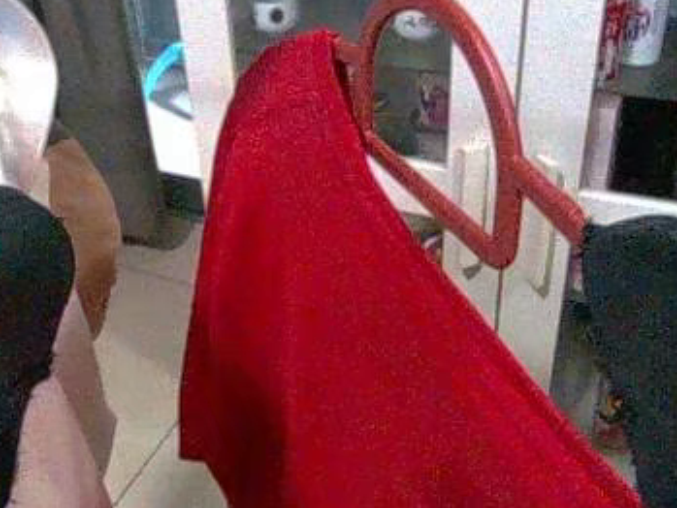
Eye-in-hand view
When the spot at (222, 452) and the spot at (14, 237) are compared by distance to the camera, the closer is the spot at (14, 237).
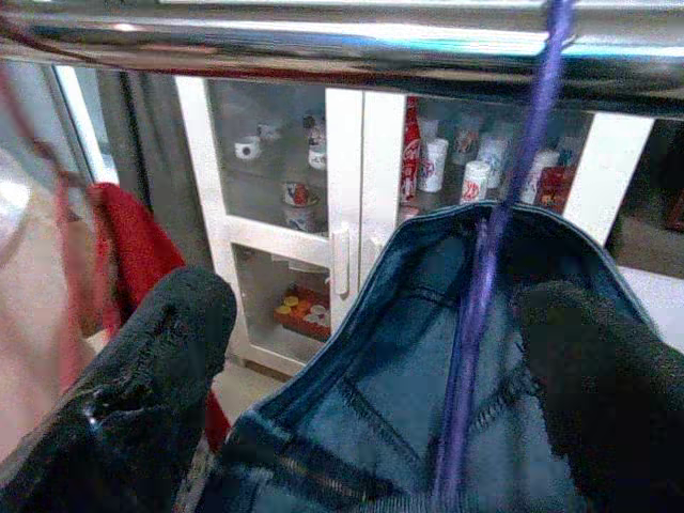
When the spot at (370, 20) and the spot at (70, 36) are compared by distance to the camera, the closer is the spot at (370, 20).
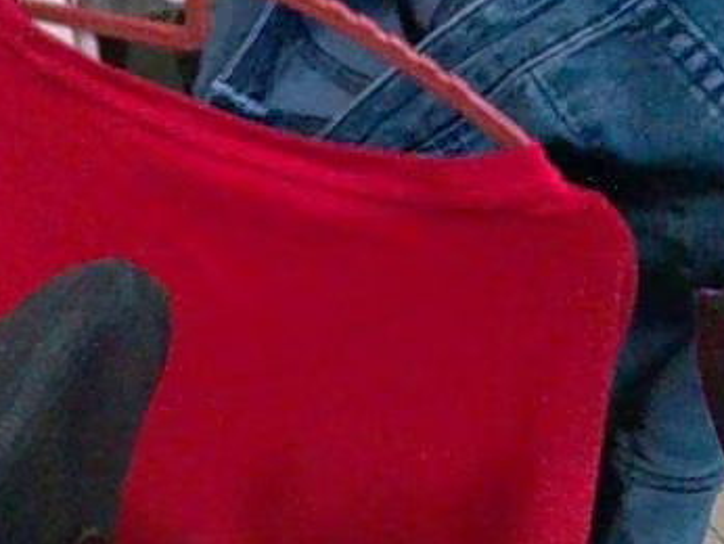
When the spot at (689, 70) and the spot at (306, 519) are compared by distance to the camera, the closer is the spot at (689, 70).
